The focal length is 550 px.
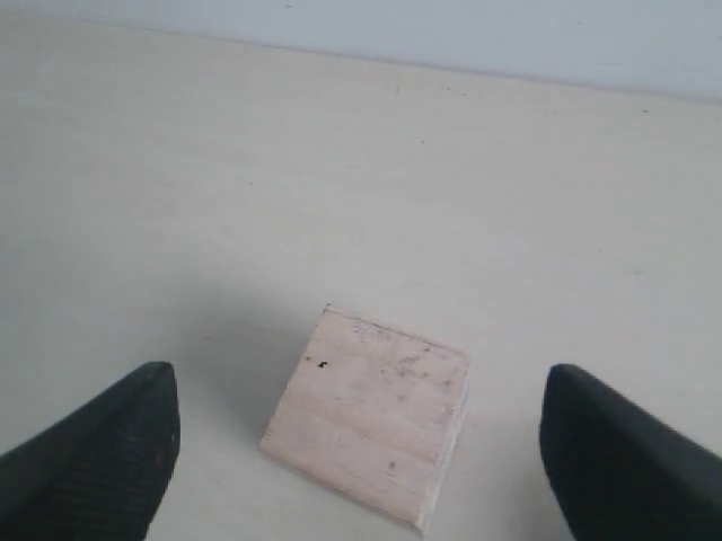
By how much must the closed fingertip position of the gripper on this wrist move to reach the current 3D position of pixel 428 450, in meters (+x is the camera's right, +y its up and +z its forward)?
(0.021, -0.033, 0.066)

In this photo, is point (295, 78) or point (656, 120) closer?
point (656, 120)

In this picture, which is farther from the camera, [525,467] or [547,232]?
[547,232]

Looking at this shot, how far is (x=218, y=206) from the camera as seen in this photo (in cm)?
33.3

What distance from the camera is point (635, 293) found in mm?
266

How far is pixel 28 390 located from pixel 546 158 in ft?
0.999

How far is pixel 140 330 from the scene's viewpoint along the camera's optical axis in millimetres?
300

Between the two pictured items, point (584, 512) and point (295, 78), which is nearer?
point (584, 512)

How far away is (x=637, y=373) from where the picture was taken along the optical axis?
0.248 metres

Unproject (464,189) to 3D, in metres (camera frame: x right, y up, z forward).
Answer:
(0.059, 0.034, 0.311)

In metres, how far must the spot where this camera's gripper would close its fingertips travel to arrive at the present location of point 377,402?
0.078

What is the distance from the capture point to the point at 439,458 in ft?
0.606

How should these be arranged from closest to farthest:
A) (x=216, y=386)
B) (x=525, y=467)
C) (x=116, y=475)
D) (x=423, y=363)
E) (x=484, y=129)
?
(x=116, y=475), (x=423, y=363), (x=525, y=467), (x=216, y=386), (x=484, y=129)

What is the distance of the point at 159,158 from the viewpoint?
360mm

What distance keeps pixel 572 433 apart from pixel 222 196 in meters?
0.270

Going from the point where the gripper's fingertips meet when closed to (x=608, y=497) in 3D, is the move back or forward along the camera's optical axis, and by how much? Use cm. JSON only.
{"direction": "back", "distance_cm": 2.7}

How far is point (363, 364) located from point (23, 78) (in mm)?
376

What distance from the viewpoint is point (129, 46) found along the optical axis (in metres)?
0.419

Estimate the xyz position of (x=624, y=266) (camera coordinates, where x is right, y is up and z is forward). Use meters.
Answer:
(0.129, -0.008, 0.273)

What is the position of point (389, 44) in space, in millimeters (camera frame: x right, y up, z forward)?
(19, 128, 348)

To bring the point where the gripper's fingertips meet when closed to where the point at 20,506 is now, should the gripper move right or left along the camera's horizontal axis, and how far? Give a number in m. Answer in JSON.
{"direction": "left", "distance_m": 0.042}

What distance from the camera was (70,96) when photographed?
40.3 centimetres

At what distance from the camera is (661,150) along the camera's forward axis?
0.302 m

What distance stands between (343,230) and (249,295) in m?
0.063

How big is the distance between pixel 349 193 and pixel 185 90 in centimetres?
15.3

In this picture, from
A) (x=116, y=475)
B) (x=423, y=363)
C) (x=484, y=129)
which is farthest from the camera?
(x=484, y=129)
